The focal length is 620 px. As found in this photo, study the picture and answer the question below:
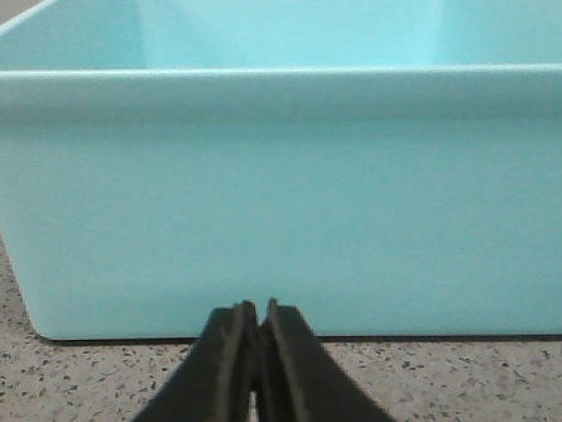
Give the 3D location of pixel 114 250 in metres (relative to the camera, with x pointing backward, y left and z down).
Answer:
(-0.197, 0.053, 0.013)

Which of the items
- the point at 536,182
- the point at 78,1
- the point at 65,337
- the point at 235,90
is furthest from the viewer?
the point at 78,1

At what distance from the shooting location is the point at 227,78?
167mm

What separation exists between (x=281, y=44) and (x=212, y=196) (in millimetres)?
304

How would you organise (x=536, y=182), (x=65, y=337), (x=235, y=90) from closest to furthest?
(x=235, y=90), (x=536, y=182), (x=65, y=337)

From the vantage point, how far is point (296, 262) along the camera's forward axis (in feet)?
0.67

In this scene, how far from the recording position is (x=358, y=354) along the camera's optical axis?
8.64 inches

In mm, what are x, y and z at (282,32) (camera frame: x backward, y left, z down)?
(-462, -1, -133)

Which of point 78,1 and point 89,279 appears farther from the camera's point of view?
point 78,1

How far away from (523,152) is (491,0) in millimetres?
223

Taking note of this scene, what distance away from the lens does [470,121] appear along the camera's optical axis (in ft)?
0.59

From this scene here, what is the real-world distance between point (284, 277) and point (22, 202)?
0.282ft

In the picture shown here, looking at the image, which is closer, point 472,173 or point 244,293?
point 472,173

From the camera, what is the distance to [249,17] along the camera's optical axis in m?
0.46

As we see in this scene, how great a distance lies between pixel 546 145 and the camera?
184 mm

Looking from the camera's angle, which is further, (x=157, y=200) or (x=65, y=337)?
(x=65, y=337)

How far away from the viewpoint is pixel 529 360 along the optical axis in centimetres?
21.9

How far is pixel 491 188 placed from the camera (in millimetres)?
191

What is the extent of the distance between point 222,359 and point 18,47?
0.17m

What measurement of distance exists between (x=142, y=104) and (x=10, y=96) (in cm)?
3.5

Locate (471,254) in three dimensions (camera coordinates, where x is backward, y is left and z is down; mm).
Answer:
(-205, -62, 14)

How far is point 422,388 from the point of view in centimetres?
20.6

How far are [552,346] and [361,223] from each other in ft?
0.29
